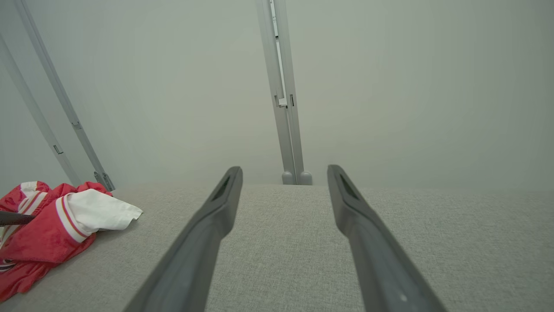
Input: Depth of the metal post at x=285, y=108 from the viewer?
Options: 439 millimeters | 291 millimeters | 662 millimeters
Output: 662 millimeters
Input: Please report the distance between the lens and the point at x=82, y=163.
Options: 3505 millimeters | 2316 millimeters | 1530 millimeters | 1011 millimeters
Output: 1011 millimeters
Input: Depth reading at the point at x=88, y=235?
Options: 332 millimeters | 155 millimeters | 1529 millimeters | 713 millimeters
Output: 332 millimeters
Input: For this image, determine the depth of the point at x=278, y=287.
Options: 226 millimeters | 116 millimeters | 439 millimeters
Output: 226 millimeters
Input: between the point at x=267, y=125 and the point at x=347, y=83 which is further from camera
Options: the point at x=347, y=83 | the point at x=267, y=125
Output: the point at x=267, y=125
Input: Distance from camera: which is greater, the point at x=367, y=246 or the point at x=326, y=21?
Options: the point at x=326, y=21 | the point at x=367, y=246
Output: the point at x=326, y=21
